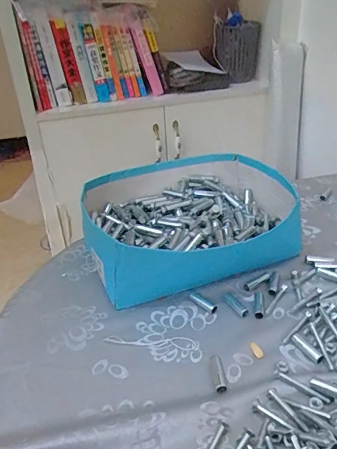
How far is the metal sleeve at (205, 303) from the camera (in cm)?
51.6
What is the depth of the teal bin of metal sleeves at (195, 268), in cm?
61.3
